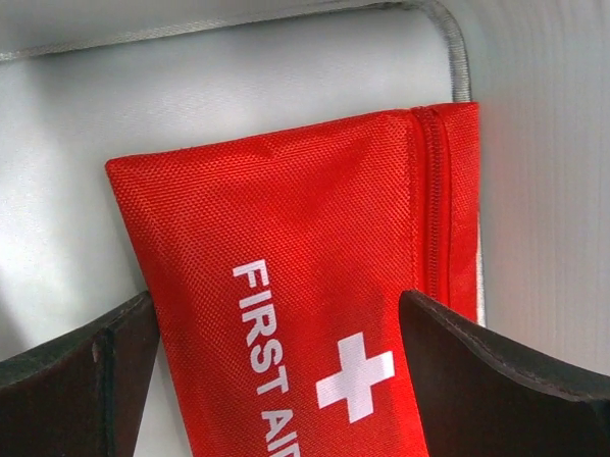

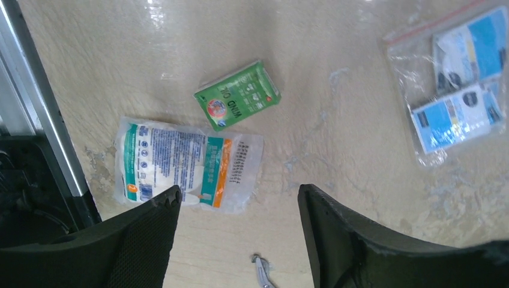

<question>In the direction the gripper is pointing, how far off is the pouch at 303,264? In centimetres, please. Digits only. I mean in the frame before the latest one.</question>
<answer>1.0</answer>
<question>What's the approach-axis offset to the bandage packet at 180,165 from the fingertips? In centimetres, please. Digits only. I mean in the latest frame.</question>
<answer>6.1</answer>
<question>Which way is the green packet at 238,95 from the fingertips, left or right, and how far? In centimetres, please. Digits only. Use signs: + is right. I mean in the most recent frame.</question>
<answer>-0.7</answer>
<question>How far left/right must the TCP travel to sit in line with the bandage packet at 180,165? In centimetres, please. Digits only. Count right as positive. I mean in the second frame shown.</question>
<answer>-6.2</answer>
